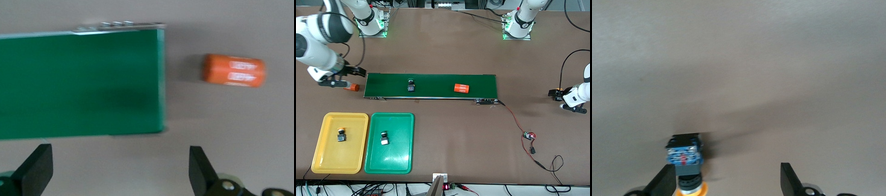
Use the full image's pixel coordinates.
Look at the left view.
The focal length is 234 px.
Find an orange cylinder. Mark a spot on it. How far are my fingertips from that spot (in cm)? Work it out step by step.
Where the fingertips would meet: at (122, 151), depth ≈ 16.4 cm
Orange cylinder: at (234, 70), depth ≈ 34.3 cm
Forward = object depth - fingertip depth = 34.3 - 16.4 = 17.9 cm
Right of the fingertips ≈ 15.3 cm
Down from the fingertips ≈ -5.5 cm
Total distance = sqrt(forward^2 + right^2 + down^2) = sqrt(17.9^2 + 15.3^2 + (-5.5)^2) = 24.2 cm
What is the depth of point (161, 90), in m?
0.32
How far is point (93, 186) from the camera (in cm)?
45.3
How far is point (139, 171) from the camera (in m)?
0.44
